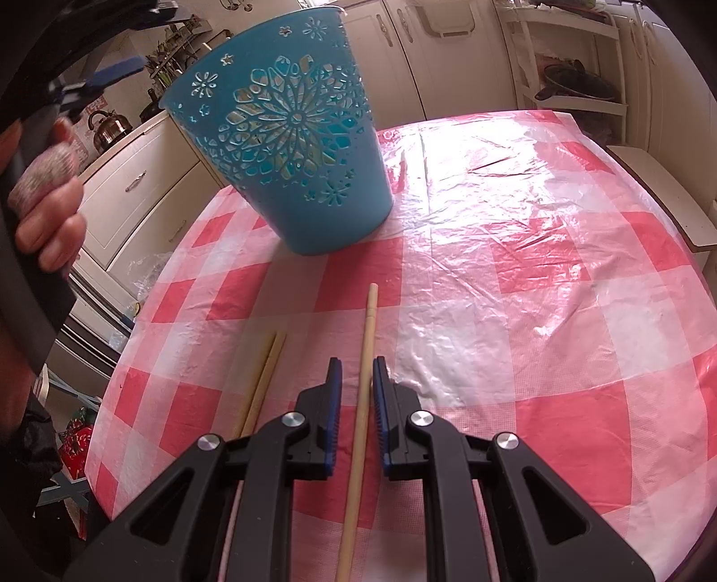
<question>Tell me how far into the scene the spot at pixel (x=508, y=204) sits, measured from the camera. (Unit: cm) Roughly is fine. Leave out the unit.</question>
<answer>16</answer>
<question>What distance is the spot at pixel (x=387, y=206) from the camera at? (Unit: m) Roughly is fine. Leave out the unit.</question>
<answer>0.20</answer>
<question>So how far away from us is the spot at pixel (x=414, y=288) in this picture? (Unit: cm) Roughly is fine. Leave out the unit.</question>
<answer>15</answer>
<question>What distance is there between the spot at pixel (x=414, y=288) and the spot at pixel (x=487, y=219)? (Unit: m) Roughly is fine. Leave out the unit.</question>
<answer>0.07</answer>
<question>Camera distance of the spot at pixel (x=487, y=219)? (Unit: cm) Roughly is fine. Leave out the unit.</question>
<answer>16</answer>
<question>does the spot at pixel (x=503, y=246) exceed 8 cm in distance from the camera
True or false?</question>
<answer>True.</answer>
